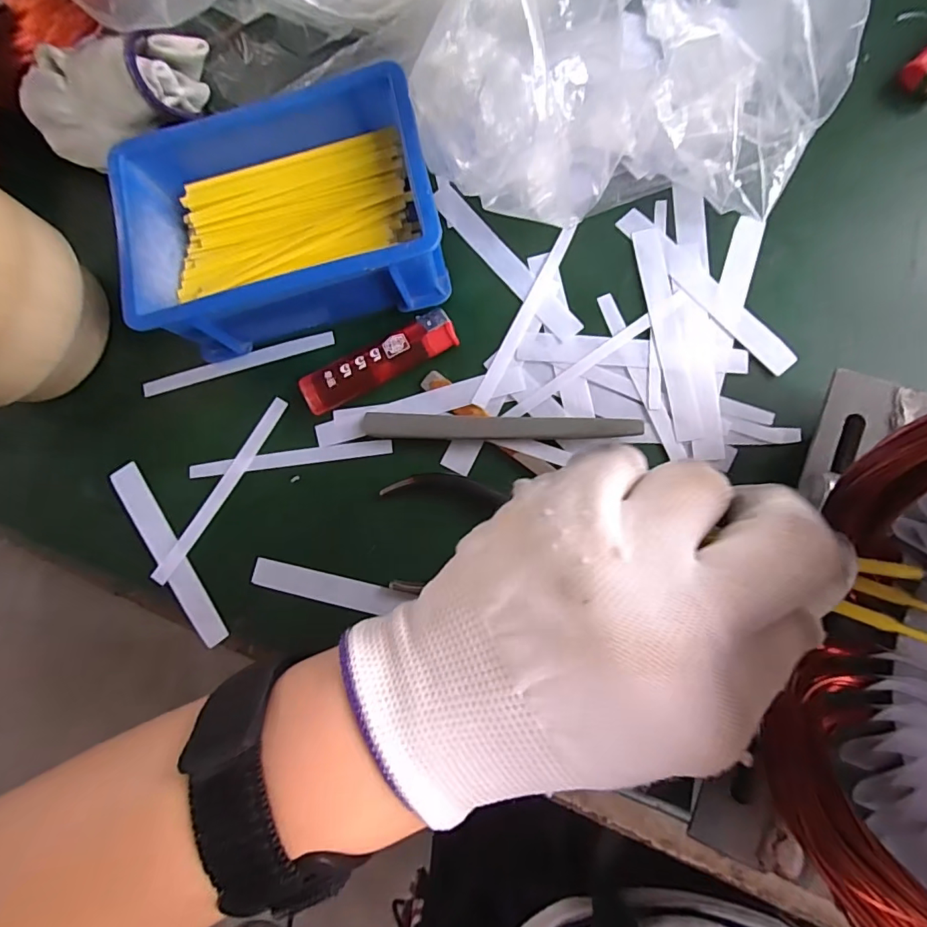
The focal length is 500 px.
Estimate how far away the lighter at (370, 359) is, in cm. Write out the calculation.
Edges: (305, 401), (453, 323)
True size ≈ 8.5 cm
Apparent size = √((453 - 305)² + (401 - 323)²) = 167 px
Distance = focal length × true size / apparent size = 500 × 8.5 / 167 = 25.4 cm
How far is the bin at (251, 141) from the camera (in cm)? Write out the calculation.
Edges: (118, 256), (429, 180)
True size ≈ 15.7 cm
Apparent size = √((429 - 118)² + (256 - 180)²) = 320 px
Distance = focal length × true size / apparent size = 500 × 15.7 / 320 = 24.5 cm
